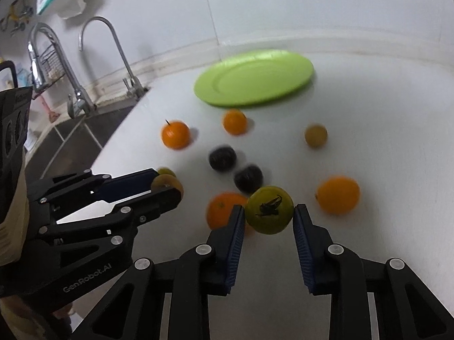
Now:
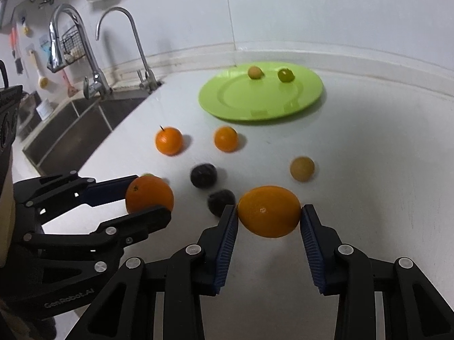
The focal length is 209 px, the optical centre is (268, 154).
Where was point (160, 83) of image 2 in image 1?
[147, 89]
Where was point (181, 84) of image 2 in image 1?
[170, 85]
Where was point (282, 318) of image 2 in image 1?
hidden
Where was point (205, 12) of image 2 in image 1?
[185, 12]
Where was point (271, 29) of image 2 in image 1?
[252, 20]
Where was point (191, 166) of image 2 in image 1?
[206, 152]
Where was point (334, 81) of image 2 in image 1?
[320, 61]
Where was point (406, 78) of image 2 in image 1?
[385, 50]
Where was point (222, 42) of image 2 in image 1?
[204, 39]
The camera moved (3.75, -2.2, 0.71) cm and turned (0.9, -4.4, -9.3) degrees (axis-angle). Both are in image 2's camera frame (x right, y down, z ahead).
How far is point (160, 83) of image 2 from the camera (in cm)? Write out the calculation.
Same point in image 1: (147, 89)
Lens distortion: too large to triangulate
Estimated depth ≈ 48.4 cm
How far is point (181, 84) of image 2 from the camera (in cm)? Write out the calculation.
Same point in image 1: (170, 85)
Lens distortion: too large to triangulate
Estimated depth ≈ 44.3 cm
